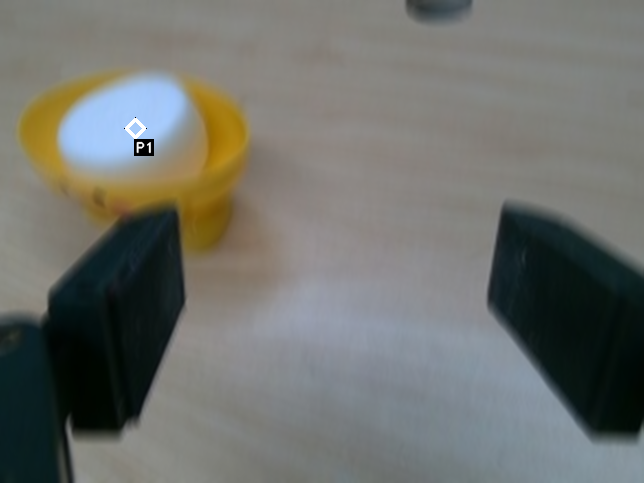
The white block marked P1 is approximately 6.6 centimetres in width.
